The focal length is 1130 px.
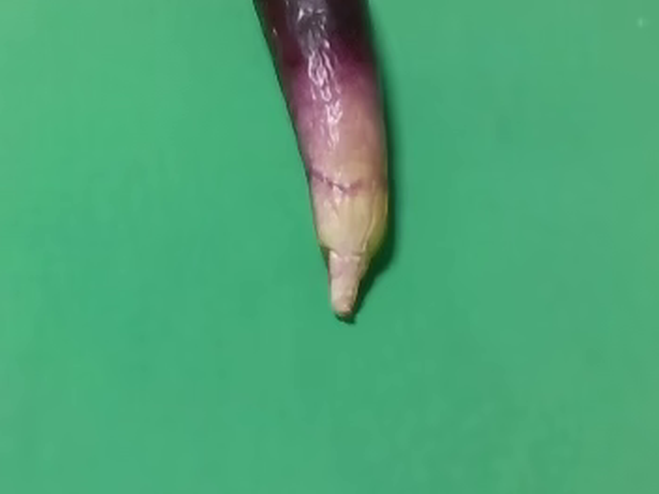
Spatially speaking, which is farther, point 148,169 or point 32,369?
point 148,169

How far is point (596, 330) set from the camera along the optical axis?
15.14 inches

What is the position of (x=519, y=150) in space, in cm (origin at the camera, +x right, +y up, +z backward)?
(6.9, 3.5, -42.1)

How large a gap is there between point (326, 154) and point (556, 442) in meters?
0.118

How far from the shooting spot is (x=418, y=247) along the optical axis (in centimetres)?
39.4

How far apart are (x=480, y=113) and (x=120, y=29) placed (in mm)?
140

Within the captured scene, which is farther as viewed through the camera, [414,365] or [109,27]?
[109,27]

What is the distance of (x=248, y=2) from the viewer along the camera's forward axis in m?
0.446

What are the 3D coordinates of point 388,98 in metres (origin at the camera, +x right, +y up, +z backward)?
(0.022, 0.056, -0.428)

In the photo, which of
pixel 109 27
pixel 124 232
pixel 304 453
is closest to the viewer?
pixel 304 453

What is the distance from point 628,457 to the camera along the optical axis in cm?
36.2

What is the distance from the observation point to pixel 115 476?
13.46 inches

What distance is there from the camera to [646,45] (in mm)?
453

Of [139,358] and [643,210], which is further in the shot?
[643,210]

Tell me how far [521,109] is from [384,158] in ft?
0.237

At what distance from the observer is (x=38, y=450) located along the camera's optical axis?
343 mm

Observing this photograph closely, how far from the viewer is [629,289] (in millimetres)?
394

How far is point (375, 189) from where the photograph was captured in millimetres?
378

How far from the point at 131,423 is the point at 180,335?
34 millimetres

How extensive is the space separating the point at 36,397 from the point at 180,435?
4.7 cm

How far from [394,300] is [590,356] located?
0.216ft

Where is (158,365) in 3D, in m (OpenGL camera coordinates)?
(-0.055, -0.038, -0.362)

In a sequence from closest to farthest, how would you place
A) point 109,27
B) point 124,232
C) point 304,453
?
point 304,453, point 124,232, point 109,27
